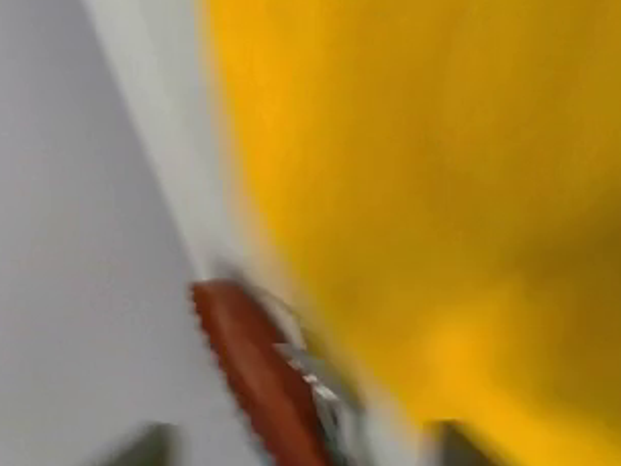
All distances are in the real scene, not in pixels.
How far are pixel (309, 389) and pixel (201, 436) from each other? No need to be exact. 35 centimeters.
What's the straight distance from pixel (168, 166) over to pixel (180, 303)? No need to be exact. 20 centimeters.
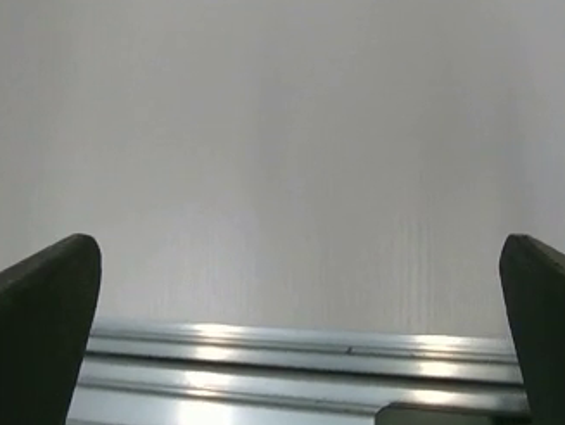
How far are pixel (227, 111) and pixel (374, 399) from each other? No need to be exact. 20 centimeters.
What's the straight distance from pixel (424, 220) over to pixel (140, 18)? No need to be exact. 25 centimeters.
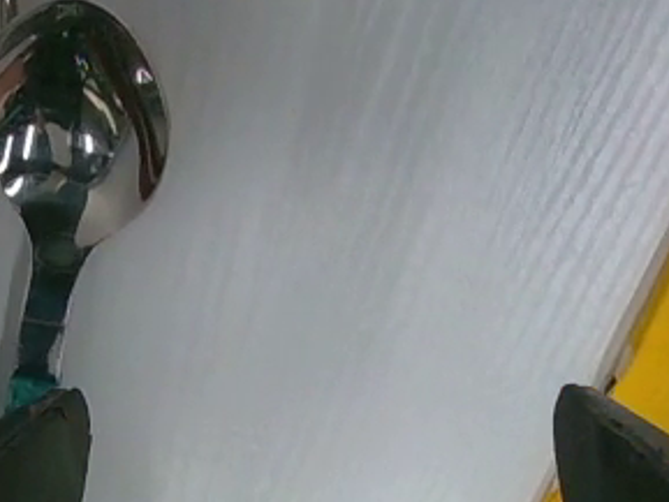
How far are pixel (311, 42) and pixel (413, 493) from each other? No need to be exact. 13 centimeters.
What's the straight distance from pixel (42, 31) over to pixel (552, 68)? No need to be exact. 11 centimeters.
